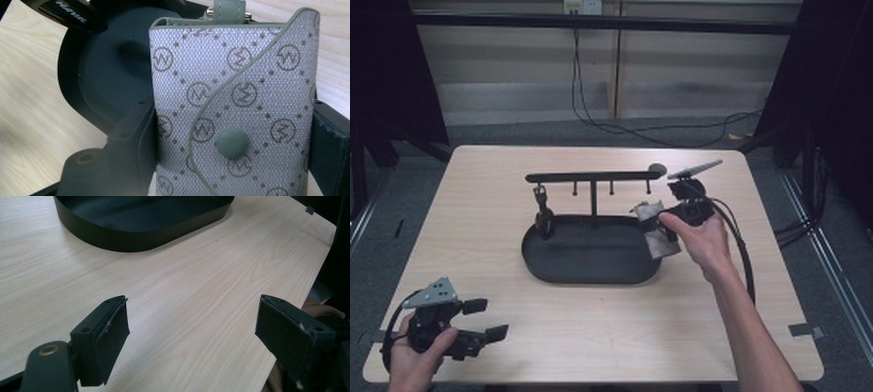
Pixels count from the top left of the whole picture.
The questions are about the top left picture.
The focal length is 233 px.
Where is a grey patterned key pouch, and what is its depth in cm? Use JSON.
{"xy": [236, 130], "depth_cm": 7.6}
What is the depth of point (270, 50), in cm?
7.2
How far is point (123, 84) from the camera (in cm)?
26.8
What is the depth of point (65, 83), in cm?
27.6
